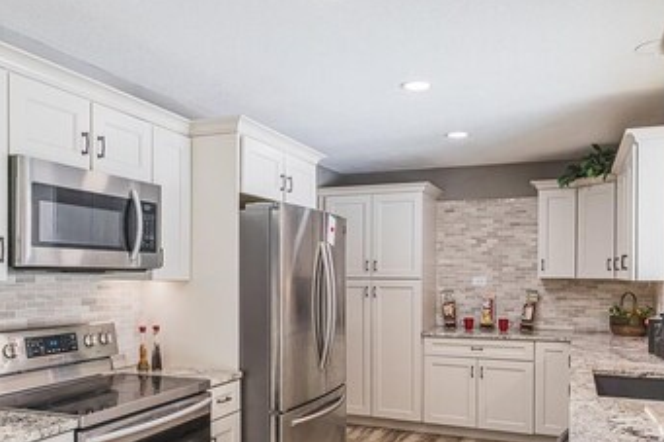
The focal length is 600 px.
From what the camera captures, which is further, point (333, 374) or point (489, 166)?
point (489, 166)

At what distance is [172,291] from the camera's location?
10.5ft

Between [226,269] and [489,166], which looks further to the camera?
[489,166]

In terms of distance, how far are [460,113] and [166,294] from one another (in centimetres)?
205

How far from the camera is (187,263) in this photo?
3162 millimetres

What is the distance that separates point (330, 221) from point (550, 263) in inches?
92.2

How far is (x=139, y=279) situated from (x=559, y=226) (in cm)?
349

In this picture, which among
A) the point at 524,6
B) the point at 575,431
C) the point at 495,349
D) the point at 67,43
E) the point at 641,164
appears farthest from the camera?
the point at 495,349

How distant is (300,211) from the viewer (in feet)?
10.6

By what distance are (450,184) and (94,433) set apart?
422 centimetres

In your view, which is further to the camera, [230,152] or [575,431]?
[230,152]

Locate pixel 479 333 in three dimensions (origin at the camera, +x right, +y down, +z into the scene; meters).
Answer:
(1.26, 0.97, 5.01)

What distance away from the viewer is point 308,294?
128 inches

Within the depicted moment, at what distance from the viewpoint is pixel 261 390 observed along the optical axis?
9.82ft

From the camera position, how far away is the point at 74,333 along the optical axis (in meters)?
2.68

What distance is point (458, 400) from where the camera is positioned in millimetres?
4814

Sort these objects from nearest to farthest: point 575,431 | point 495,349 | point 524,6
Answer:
point 575,431 → point 524,6 → point 495,349

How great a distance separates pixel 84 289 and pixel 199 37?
4.22 ft

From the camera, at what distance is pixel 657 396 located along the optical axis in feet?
8.64

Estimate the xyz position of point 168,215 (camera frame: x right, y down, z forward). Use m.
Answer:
(-0.82, -0.02, 3.01)

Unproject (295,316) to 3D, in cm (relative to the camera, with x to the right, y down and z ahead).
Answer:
(-19, 51, 313)

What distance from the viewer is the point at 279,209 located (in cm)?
306

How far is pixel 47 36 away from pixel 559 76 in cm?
237
